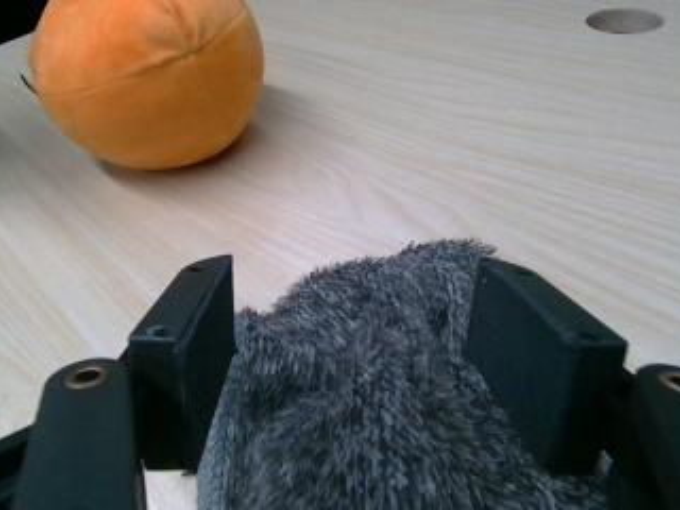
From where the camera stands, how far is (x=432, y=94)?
12.12 inches

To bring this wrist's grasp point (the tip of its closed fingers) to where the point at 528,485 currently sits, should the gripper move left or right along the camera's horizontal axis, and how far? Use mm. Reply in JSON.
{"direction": "right", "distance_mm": 43}

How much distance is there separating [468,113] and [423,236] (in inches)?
4.44

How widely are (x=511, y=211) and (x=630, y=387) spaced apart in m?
0.160

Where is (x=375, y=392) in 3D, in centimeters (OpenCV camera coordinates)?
(0.8, 3.3, 11.3)

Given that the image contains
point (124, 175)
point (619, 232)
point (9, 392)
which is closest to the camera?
point (9, 392)

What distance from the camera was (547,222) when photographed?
0.705ft

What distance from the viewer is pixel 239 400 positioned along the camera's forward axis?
121 millimetres

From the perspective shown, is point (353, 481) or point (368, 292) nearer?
point (353, 481)

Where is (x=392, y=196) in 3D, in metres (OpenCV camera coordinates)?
(0.026, -0.030, 0.238)

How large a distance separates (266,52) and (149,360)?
37.8 cm

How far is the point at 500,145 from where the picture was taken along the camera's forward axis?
259mm

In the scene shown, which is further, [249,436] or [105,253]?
[105,253]

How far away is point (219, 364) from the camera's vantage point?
0.086 metres

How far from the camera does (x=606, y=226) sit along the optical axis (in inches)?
8.23

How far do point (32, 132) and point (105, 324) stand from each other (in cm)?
22.8

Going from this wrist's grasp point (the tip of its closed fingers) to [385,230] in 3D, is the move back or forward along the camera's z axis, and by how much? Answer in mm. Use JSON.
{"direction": "forward", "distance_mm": 108}

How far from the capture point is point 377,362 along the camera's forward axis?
0.397 ft

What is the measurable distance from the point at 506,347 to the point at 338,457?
0.148ft

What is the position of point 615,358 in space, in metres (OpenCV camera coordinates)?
(0.040, 0.015, 0.070)

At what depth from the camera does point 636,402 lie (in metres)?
0.063

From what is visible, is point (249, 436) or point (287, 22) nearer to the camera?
point (249, 436)

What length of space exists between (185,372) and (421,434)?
2.33 inches

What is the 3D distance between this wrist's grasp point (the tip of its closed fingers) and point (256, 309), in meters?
0.091

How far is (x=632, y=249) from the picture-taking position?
0.652 ft

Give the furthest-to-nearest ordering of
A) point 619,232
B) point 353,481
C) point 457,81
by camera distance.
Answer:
1. point 457,81
2. point 619,232
3. point 353,481

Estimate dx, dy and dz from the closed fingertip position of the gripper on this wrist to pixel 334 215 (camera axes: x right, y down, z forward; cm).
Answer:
(-0.4, -2.6, 12.0)
